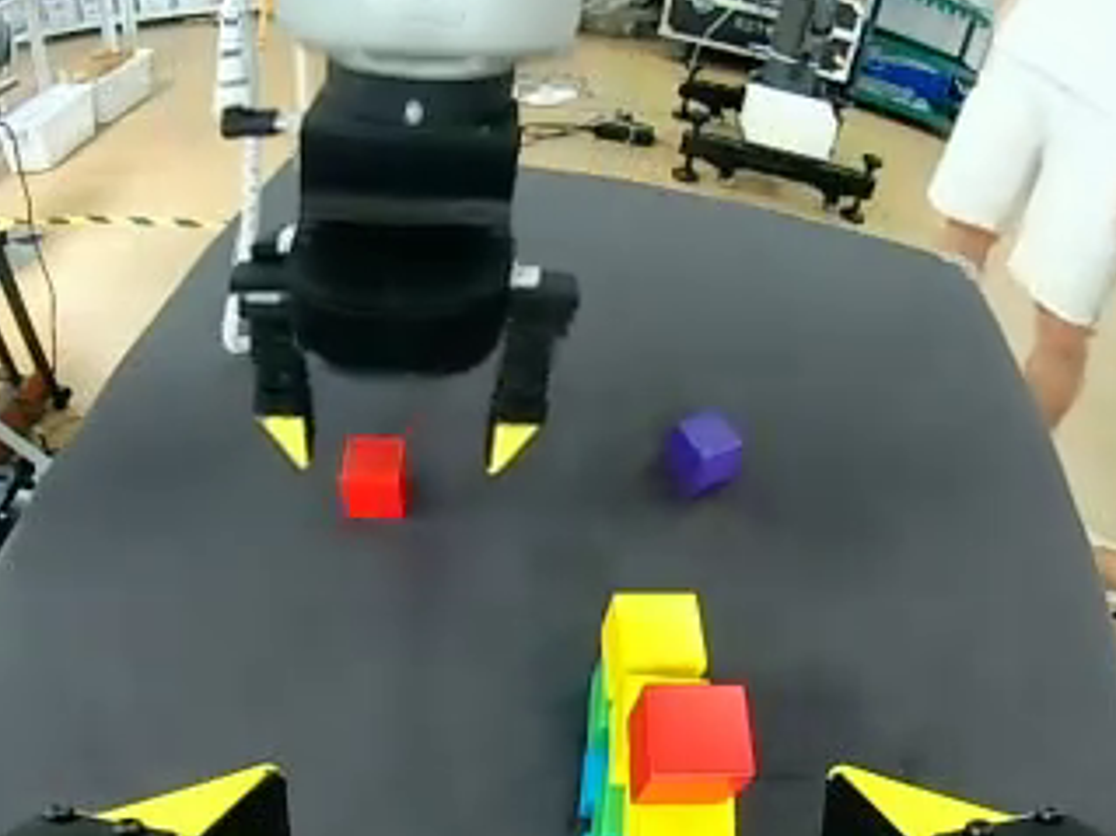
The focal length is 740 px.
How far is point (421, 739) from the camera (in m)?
0.307
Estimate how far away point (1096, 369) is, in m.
1.914
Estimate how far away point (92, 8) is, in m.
2.703
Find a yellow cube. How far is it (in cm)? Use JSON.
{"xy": [666, 834], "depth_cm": 21.4}
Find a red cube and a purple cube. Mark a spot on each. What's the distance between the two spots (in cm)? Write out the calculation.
Red cube: at (687, 722), depth ≈ 20.4 cm
Purple cube: at (704, 449), depth ≈ 39.5 cm
Gap across the image ≈ 10.3 cm
Depth gap = 39.5 - 20.4 = 19.1 cm
Straight-line distance = sqrt(gap across the image^2 + depth gap^2) = sqrt(10.3^2 + 19.1^2) = 21.7 cm
